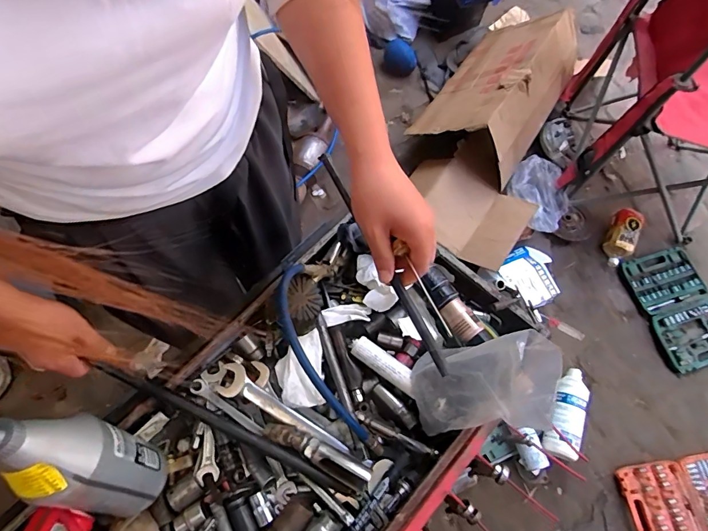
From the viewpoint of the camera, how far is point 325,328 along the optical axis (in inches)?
24.45

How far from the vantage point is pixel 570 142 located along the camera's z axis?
5.131 ft

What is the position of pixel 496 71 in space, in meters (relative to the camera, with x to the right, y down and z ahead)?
(0.479, -0.651, 1.396)

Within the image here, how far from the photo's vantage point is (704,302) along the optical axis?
4.464ft

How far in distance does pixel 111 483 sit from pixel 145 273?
9.42 inches

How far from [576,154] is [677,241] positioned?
1.512 feet

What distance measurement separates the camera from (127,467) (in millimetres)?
464

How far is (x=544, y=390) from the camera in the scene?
0.51 metres

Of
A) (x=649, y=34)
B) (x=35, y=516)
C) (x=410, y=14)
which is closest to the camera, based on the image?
(x=35, y=516)

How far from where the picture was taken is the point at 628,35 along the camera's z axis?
130.3cm

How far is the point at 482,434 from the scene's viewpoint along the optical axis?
0.55m

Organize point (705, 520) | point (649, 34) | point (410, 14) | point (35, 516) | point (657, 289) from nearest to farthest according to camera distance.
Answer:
point (35, 516)
point (705, 520)
point (649, 34)
point (657, 289)
point (410, 14)

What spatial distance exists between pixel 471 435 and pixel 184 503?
382 millimetres

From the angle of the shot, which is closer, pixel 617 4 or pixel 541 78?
pixel 541 78

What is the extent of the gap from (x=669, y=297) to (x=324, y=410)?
1.36 metres

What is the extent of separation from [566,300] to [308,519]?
48.02 inches

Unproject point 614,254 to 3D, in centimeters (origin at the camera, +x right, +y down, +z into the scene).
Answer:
(89.8, -3.8, 142.4)

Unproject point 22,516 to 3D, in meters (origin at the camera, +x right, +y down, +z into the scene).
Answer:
(-0.395, 0.299, 0.507)

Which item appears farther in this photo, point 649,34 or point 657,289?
point 657,289

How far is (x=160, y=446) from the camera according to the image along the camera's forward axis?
0.59 m

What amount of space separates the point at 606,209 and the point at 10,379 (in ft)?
6.49

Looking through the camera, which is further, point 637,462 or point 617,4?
point 617,4

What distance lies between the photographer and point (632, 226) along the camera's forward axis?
1.41 m
